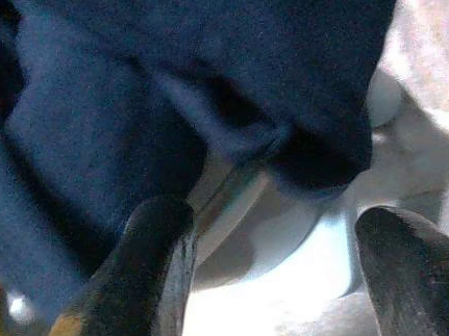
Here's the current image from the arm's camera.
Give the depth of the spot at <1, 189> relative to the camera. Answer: 11.2 cm
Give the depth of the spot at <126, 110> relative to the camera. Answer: 11.4 cm
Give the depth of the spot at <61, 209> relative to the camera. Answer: 11.2 cm
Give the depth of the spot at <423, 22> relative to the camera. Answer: 62.7 cm
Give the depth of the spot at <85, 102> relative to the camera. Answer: 11.4 cm
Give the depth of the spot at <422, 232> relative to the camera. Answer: 7.7 cm
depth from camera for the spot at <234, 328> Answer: 73.5 cm
